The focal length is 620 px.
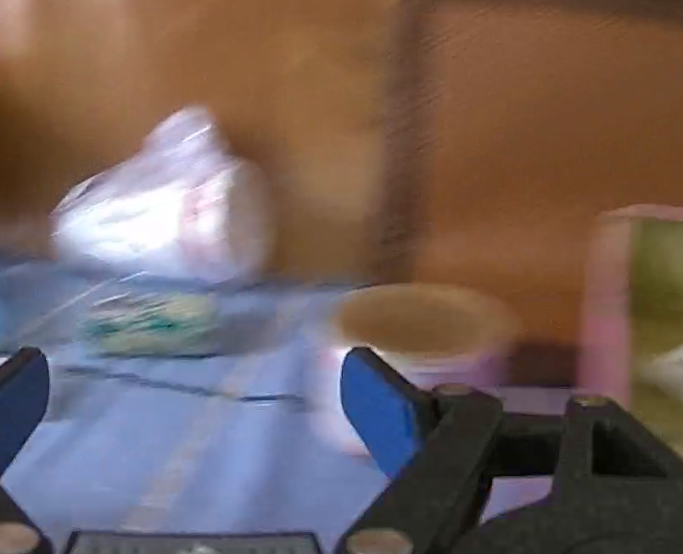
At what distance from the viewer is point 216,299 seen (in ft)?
1.50

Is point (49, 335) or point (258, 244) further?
point (258, 244)

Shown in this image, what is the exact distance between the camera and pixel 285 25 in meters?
0.50

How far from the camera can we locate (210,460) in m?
0.29

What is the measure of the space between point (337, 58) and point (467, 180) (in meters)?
0.15

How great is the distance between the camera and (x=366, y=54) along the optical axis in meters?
0.51

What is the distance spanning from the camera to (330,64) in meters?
0.51

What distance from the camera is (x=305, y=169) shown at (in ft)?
1.80

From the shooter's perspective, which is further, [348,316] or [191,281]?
[191,281]

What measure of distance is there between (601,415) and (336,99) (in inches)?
18.38

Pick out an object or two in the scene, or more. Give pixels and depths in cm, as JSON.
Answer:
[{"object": "paper cup", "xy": [419, 335], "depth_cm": 29.1}]

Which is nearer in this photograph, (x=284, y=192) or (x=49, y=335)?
(x=49, y=335)

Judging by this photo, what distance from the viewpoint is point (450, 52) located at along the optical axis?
465 millimetres

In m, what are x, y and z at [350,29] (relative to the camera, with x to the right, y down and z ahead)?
(0.013, -0.202, 0.498)

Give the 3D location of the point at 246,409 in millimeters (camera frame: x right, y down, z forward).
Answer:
(-48, 70, 327)

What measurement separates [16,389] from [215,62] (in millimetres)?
467

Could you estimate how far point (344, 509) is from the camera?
0.26 meters

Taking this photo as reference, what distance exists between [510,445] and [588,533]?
2.9 cm
